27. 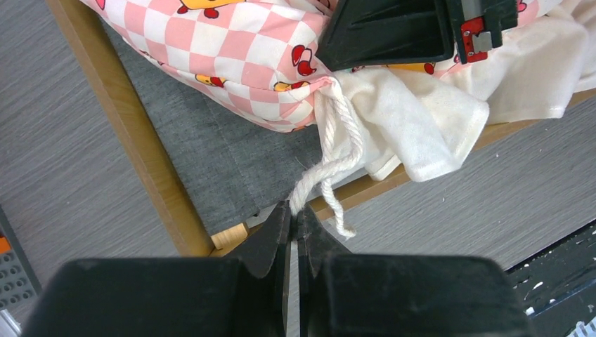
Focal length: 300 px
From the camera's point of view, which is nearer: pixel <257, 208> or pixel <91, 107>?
Pixel <257, 208>
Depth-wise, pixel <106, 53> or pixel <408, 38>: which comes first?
Pixel <408, 38>
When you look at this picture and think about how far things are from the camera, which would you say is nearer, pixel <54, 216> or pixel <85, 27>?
Pixel <85, 27>
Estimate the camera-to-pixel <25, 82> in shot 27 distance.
~0.330 m
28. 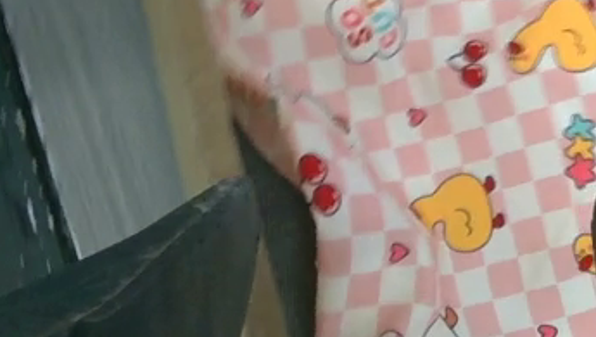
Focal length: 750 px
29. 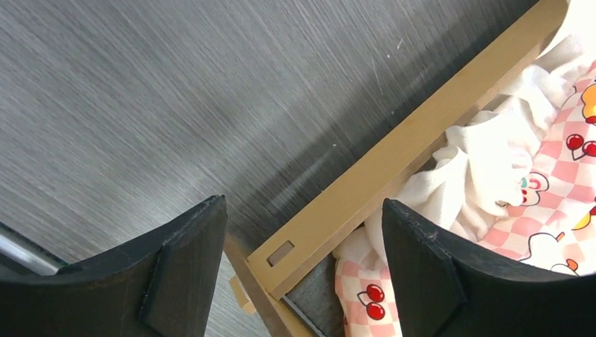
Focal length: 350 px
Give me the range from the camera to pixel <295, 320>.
~0.235 m
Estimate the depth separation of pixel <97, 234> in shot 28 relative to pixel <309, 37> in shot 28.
~0.081 m
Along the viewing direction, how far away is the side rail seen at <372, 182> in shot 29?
~0.251 m
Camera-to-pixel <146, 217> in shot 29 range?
~0.283 m
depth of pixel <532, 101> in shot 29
~0.275 m
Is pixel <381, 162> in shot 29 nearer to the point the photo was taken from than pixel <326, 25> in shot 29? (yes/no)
Yes
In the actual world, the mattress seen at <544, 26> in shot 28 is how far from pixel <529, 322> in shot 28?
~0.147 m
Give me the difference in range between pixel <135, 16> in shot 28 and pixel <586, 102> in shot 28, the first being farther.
~0.111 m
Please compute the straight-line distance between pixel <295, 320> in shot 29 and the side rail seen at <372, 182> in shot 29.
~0.107 m
